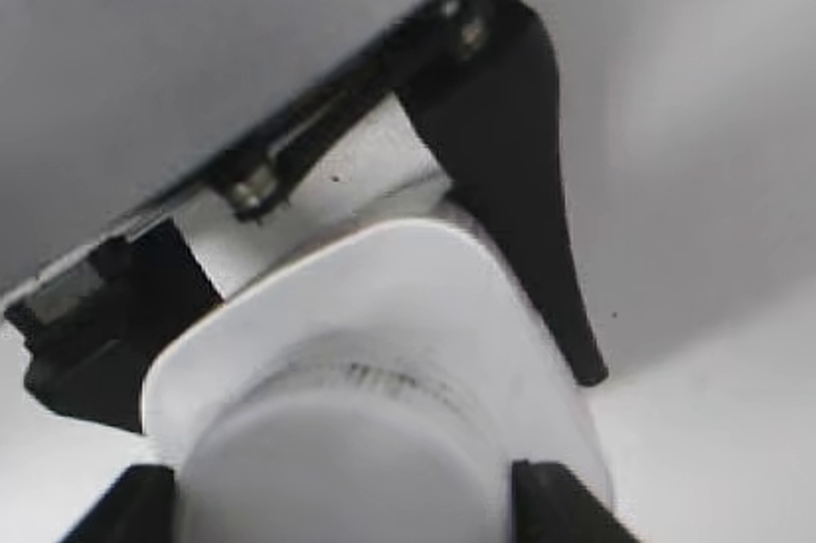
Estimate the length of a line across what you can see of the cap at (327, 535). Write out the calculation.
True size ≈ 3.4 cm
Endpoints: (178, 535), (508, 535)
Size in pixels = 508 - 178 = 330 px
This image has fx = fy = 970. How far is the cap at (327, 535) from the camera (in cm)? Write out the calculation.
Distance from the camera = focal length · true size / size in pixels = 970 · 3.4 / 330 = 10.0 cm
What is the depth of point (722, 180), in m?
0.205
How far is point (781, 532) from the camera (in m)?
0.217
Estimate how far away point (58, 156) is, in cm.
6.7
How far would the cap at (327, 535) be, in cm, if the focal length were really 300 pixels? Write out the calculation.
Distance from the camera = focal length · true size / size in pixels = 300 · 3.4 / 330 = 3.1 cm
